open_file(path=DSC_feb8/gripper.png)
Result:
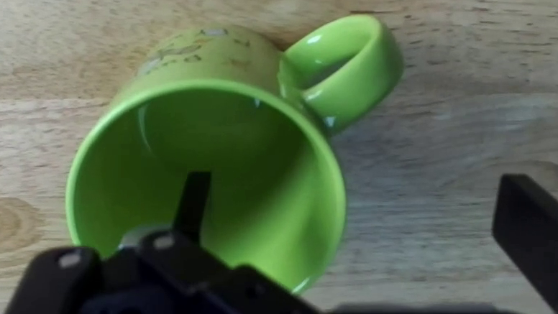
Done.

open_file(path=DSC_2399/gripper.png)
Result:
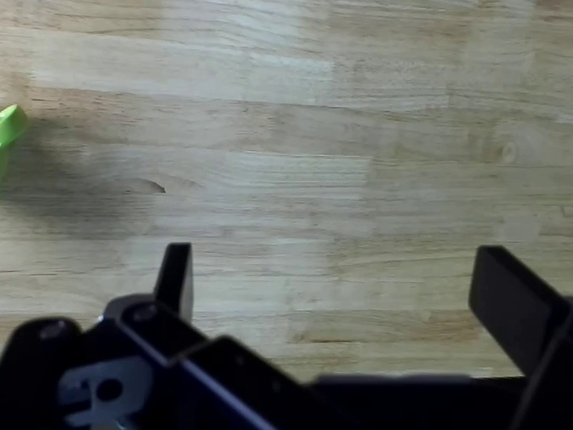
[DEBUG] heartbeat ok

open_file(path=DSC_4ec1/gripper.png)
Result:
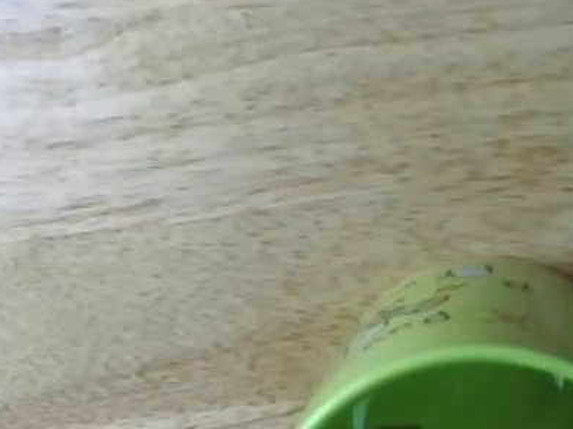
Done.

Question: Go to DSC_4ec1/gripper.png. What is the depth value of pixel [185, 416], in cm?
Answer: 30.0 centimetres.

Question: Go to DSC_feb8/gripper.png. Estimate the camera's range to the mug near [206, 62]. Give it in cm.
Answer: 16.3 centimetres.

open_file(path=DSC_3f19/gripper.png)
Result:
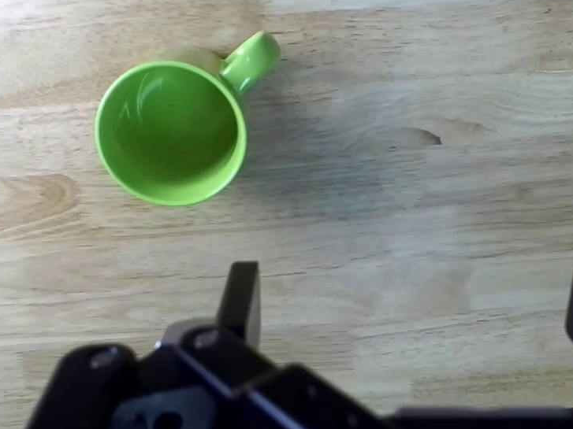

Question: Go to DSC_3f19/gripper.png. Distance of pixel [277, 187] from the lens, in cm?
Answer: 44.9 centimetres.

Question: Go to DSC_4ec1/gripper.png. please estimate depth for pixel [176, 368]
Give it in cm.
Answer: 29.8 centimetres.

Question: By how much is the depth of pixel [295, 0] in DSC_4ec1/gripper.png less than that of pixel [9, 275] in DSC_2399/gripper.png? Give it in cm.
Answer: 25.5 centimetres.

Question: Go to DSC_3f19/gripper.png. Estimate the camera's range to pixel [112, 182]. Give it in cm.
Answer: 44.2 centimetres.

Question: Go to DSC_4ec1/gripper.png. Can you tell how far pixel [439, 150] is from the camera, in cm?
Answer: 27.5 centimetres.

